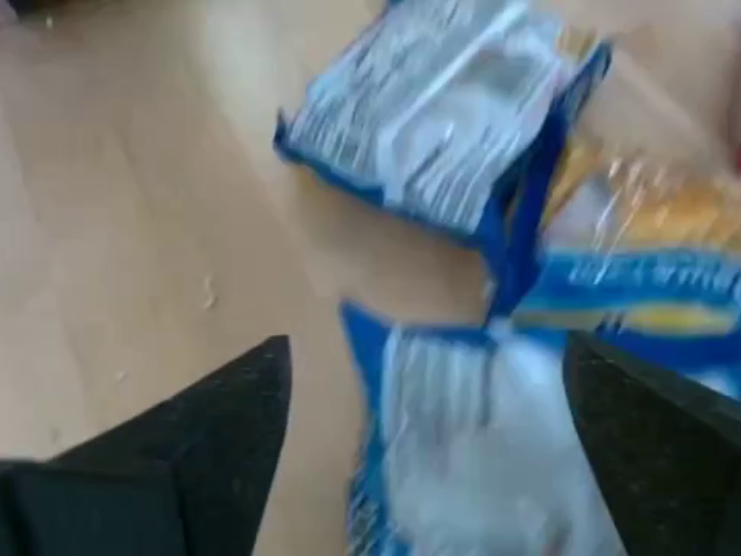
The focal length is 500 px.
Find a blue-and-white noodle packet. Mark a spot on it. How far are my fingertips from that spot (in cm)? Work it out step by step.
Where the fingertips would meet: at (429, 365), depth: about 10.9 cm
Blue-and-white noodle packet: at (419, 130), depth: about 17.9 cm
Ahead = object depth - fingertip depth = 17.9 - 10.9 = 7.0 cm
Right of the fingertips: about 0.3 cm
Down from the fingertips: about -7.2 cm
Distance = sqrt(ahead^2 + right^2 + down^2) = sqrt(7.0^2 + 0.3^2 + (-7.2)^2) = 10.0 cm
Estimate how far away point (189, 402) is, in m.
0.07
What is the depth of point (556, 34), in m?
0.20
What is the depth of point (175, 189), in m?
0.22
